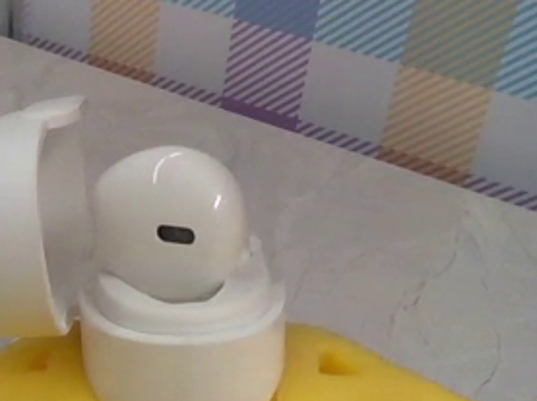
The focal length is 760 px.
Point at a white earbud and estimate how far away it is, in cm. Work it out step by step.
Pixel: (169, 206)
Endpoints: (171, 148), (171, 301)
Size in the image = 301 - 148 = 153 px
Real size ~ 1.4 cm
Distance = focal length * real size / size in the image = 760 * 1.4 / 153 = 7.0 cm
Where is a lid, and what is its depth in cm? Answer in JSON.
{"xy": [2, 233], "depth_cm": 6.5}
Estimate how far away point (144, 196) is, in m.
0.070
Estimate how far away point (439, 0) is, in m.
0.692
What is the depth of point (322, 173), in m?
0.675
